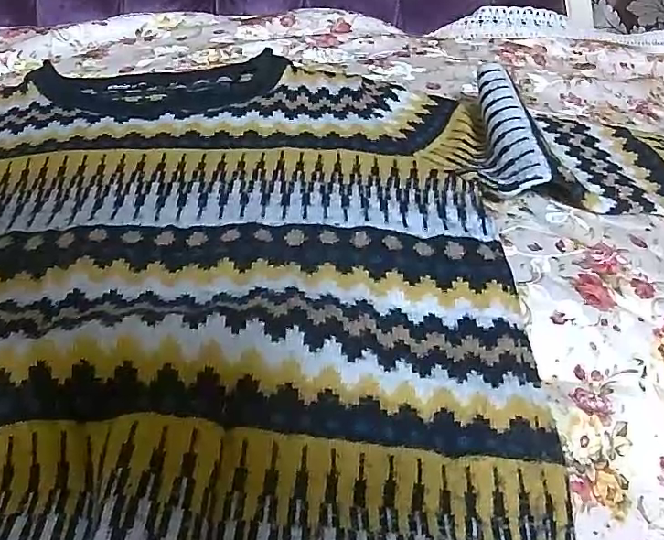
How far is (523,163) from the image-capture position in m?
0.381

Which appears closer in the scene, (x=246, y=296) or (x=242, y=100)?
(x=246, y=296)

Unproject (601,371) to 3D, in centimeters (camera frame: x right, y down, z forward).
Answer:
(13.3, 4.4, 31.6)

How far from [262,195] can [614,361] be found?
202 millimetres

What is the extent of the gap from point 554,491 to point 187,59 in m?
0.429

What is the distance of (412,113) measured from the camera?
18.42 inches

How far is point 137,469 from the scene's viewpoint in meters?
0.221

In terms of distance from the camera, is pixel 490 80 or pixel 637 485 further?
pixel 490 80

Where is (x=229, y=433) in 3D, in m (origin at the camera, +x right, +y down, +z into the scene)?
(-0.037, 0.059, 0.241)

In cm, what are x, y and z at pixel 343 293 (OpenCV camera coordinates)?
(0.5, 1.0, 31.2)

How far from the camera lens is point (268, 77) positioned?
48.0cm

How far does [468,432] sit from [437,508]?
1.57 inches

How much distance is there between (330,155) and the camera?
16.11 inches

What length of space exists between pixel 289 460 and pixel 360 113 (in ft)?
0.927

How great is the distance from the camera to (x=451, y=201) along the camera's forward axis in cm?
37.6

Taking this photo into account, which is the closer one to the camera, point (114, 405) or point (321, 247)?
point (114, 405)

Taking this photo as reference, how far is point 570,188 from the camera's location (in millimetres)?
414

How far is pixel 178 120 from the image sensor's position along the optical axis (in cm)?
42.9

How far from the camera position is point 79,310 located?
27.9 centimetres

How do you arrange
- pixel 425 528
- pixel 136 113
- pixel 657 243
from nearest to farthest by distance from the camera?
1. pixel 425 528
2. pixel 657 243
3. pixel 136 113

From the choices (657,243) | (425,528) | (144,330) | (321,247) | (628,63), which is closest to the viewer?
(425,528)

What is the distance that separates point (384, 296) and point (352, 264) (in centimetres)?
2.3

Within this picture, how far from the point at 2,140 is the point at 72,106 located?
0.059 metres
